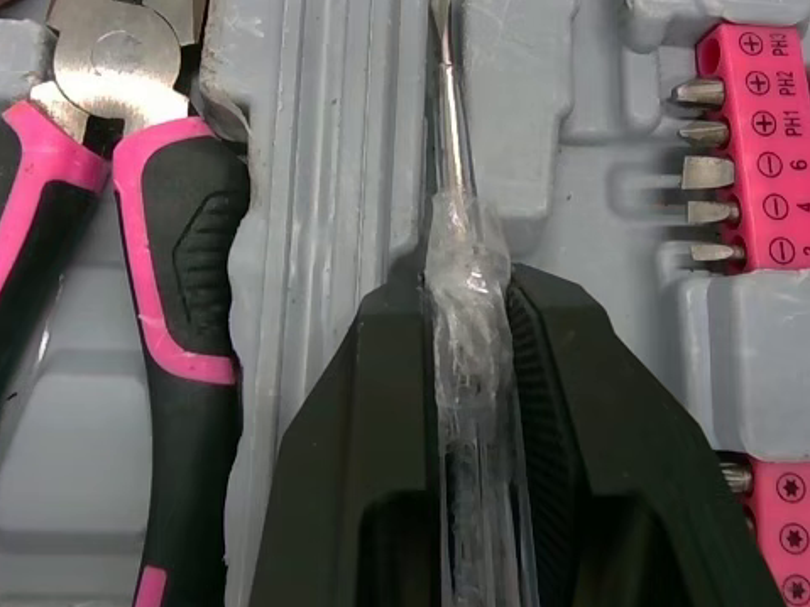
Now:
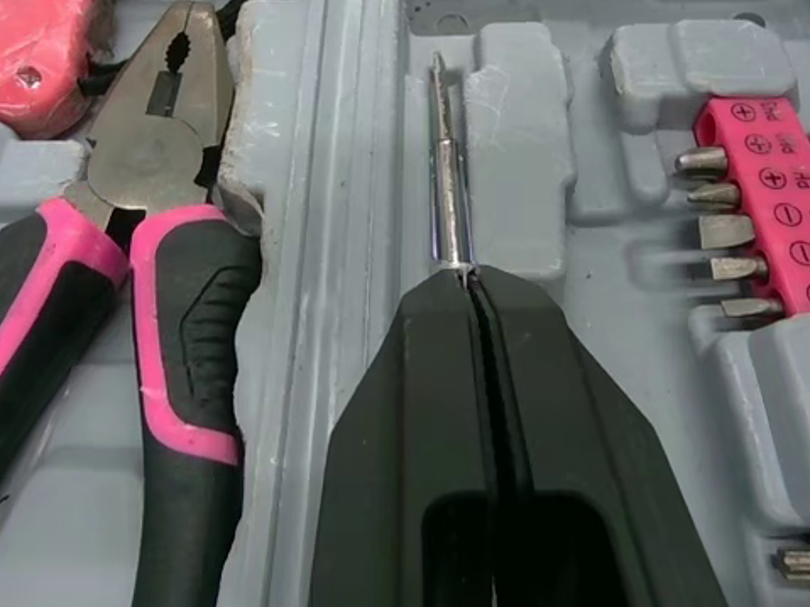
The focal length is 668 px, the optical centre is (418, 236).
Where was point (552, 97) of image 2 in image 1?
[557, 9]
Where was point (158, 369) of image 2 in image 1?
[154, 299]
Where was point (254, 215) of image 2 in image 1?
[239, 124]
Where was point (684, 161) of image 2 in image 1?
[681, 93]
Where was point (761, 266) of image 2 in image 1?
[734, 212]
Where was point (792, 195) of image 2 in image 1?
[778, 143]
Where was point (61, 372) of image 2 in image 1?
[54, 284]
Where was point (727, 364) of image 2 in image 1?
[685, 307]
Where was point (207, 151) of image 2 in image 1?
[184, 50]
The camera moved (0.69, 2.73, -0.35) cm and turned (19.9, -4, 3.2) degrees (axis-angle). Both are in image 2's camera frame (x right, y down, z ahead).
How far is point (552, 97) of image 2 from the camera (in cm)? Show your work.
Same point in image 1: (557, 9)
Lens distortion: small
Corrected for the turn = (557, 9) rotated by (-19.9, 4, -3.2) degrees = (592, 239)
Disparity in y = 239 − 97 = 142 px
Pixels from centre = 239 − 236 = 3 px
Depth = (focal length × move down − pixels from centre × move ahead) / disparity = (668 × 2.73 − 3 × (-0.35)) / 142 = (1823.64 − (-1.05)) / 142 = 1824.69 / 142 = 12.8 cm
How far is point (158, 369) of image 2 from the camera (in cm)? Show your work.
Same point in image 1: (154, 299)
Lens distortion: small
Corrected for the turn = (154, 299) rotated by (-19.9, 4, -3.2) degrees = (194, 562)
Disparity in y = 562 − 369 = 193 px
Pixels from centre = 562 − 236 = 326 px
Depth = (focal length × move down − pixels from centre × move ahead) / disparity = (668 × 2.73 − 326 × (-0.35)) / 193 = (1823.64 − (-114.1)) / 193 = 1937.74 / 193 = 10.0 cm
